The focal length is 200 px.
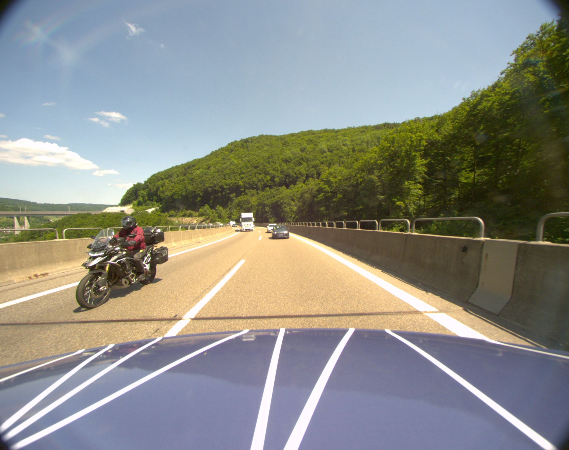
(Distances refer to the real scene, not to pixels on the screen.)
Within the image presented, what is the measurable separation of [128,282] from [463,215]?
5646 centimetres

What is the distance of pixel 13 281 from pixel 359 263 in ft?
35.0

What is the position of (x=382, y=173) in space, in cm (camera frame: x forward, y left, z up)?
(7124, -3360, 1767)

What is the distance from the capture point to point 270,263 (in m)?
8.67

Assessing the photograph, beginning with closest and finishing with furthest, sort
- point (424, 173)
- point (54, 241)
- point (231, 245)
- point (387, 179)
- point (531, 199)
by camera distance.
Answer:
point (54, 241) → point (231, 245) → point (531, 199) → point (424, 173) → point (387, 179)

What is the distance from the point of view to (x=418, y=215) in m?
64.2

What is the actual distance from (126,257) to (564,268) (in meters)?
7.33

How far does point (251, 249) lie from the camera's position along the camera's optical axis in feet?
43.9

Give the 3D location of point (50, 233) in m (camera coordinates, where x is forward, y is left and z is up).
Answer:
(6.97, 8.10, -0.30)

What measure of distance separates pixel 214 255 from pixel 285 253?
161 inches

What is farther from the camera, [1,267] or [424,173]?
[424,173]

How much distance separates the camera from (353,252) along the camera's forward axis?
926 cm

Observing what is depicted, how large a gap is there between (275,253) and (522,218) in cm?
4870

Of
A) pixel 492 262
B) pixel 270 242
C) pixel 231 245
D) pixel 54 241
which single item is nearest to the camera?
pixel 492 262

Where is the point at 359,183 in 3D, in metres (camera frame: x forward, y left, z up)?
(72.71, -26.14, 14.45)

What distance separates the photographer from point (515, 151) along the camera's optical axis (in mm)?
48505

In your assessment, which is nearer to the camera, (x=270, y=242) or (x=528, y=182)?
(x=270, y=242)

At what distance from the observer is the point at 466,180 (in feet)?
198

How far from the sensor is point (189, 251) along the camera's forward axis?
1355 cm

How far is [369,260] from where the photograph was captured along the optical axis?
7541mm

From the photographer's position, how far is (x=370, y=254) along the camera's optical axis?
7720 mm

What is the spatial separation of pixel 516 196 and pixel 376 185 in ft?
104

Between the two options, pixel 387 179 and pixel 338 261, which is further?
pixel 387 179
